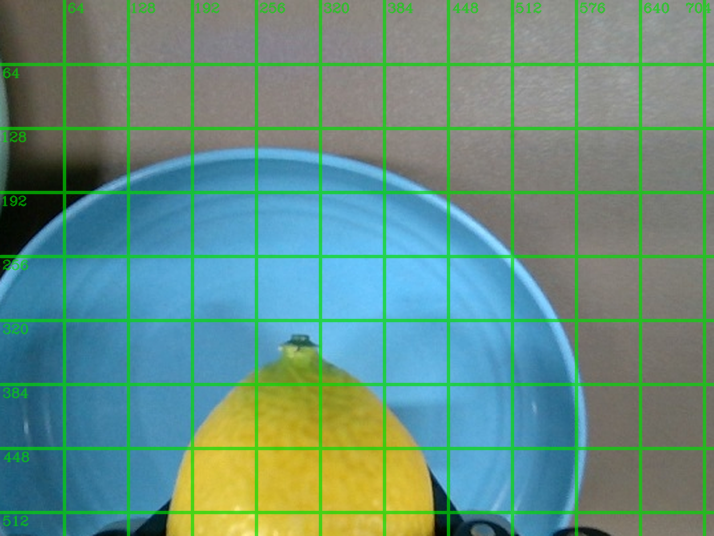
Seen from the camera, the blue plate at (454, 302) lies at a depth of 164 millimeters.
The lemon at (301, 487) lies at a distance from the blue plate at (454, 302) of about 84 millimeters.
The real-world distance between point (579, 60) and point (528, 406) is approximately 109 millimeters.
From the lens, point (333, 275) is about 166 millimeters away.
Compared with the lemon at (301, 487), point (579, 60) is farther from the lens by 59 millimeters.
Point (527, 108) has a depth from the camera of 161 millimeters.
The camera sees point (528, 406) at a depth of 169 millimeters.
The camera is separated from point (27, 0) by 154 millimeters.
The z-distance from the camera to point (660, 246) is 172 millimeters.
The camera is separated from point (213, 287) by 169 millimeters.
